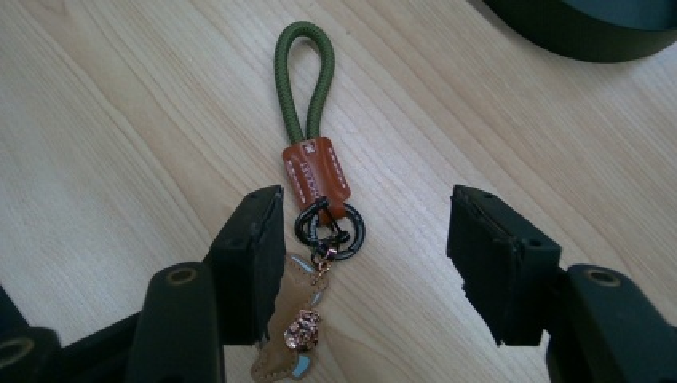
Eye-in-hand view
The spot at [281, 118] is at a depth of 179 millimeters.
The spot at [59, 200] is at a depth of 167 millimeters.
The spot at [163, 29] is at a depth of 185 millimeters.
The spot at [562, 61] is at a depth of 192 millimeters.
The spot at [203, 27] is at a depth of 186 millimeters.
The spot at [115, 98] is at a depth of 177 millimeters.
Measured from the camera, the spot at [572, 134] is 185 millimeters away.
